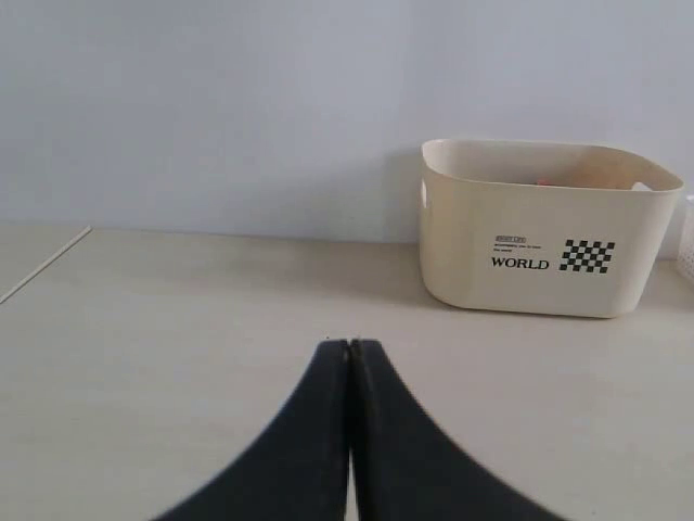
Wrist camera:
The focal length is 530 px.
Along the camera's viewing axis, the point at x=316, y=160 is 67 centimeters out.
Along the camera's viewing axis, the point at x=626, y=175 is 64 centimeters out.
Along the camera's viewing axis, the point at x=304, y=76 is 62 centimeters out.
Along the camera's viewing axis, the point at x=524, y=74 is 61 centimeters out.
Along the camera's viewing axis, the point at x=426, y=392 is 44 centimeters out.
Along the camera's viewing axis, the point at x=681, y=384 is 47 centimeters out.
